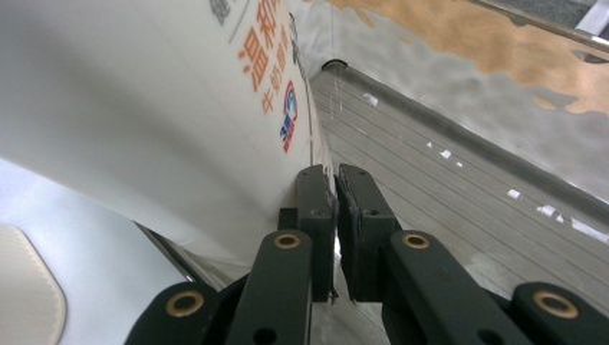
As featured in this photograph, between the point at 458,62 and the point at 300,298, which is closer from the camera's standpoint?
the point at 300,298

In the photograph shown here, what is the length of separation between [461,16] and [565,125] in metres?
0.070

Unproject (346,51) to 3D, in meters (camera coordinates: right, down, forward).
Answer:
(0.029, -0.082, 0.212)

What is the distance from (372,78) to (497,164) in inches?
3.70

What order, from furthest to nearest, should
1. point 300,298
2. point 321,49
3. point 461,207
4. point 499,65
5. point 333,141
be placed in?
point 321,49 → point 333,141 → point 461,207 → point 499,65 → point 300,298

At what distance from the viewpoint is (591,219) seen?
15.6cm

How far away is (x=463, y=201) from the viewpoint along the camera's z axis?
6.58 inches

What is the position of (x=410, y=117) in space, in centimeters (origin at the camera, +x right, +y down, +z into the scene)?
(6.6, -3.4, 19.5)

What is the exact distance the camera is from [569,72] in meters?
0.126

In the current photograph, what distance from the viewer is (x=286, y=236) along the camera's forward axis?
7.1 centimetres

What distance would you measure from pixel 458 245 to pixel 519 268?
1.12 inches

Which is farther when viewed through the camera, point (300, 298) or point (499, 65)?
point (499, 65)

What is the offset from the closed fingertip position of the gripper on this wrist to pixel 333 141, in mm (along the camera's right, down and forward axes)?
(10, -25, 82)

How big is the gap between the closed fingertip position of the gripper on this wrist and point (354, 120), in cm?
9.9

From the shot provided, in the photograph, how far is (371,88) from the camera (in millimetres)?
209

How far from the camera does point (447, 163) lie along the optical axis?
0.585 ft

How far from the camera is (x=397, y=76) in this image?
0.643 feet

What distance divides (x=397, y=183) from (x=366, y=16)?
0.098m

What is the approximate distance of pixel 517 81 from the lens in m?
0.143

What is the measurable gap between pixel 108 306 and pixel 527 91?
236mm

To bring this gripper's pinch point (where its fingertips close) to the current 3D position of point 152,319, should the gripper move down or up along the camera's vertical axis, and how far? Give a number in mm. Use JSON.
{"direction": "down", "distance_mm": 18}

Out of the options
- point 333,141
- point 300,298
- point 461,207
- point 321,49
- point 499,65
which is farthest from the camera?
point 321,49

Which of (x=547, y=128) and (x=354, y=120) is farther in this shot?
(x=354, y=120)

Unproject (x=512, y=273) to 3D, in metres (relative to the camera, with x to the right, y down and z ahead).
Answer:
(0.100, 0.049, 0.149)

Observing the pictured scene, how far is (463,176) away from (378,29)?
0.318ft

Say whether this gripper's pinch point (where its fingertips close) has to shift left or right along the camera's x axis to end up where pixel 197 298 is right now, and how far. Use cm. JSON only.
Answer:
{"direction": "left", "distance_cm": 2.8}

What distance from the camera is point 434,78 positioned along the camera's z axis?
177 mm
